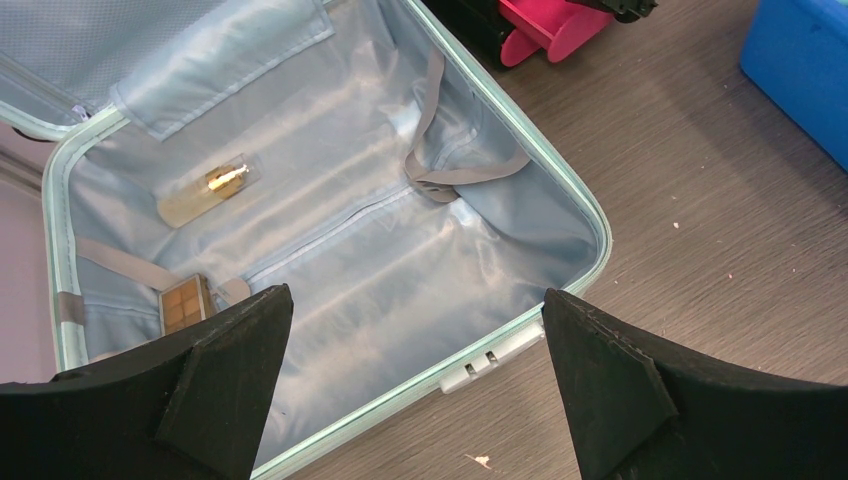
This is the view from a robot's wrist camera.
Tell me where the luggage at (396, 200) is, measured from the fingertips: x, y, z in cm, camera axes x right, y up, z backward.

(-2.7, 6.3, -31.7)

